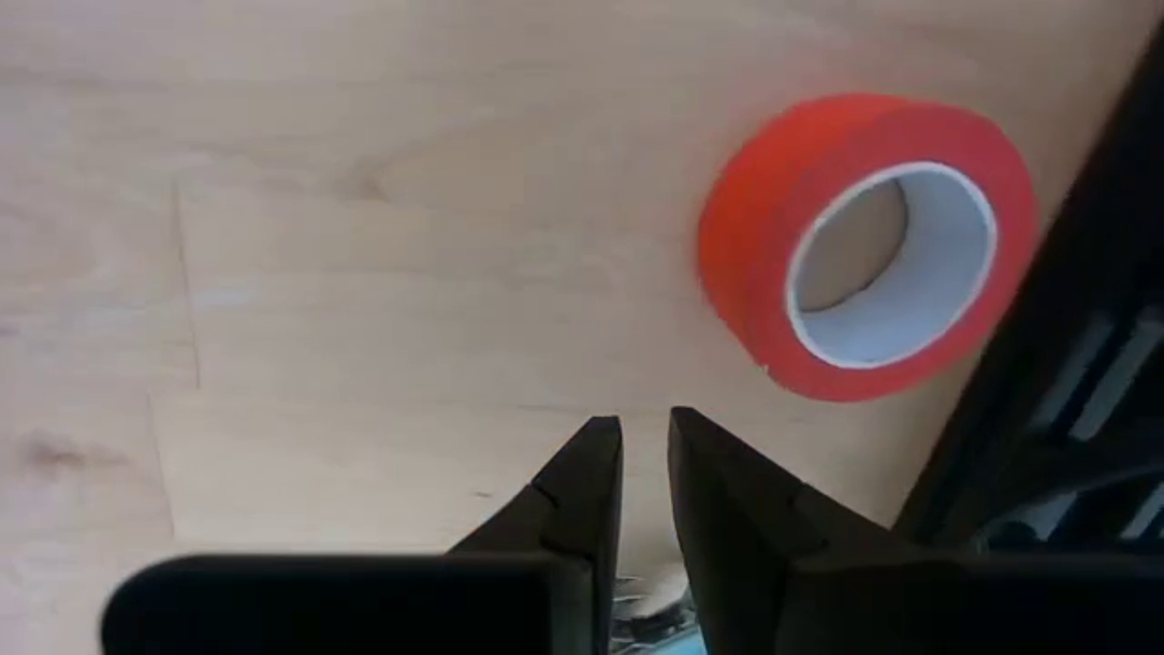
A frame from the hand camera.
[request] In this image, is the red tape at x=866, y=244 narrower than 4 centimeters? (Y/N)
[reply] N
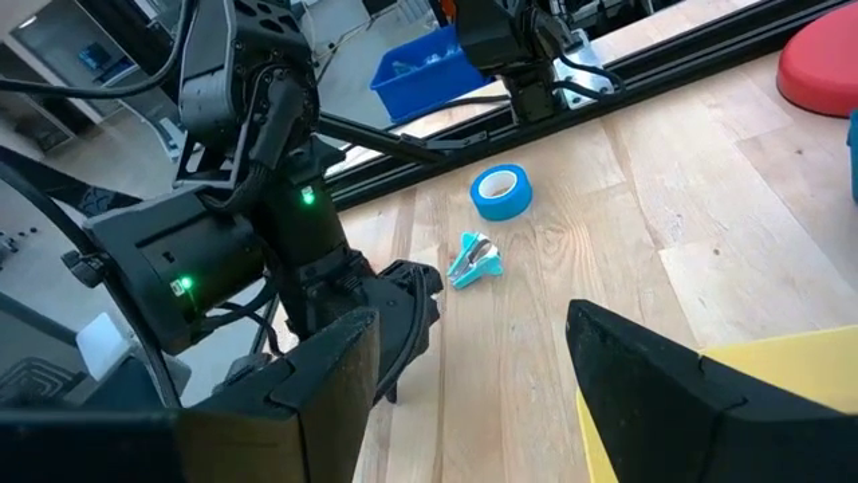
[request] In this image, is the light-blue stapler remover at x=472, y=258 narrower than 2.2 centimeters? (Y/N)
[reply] N
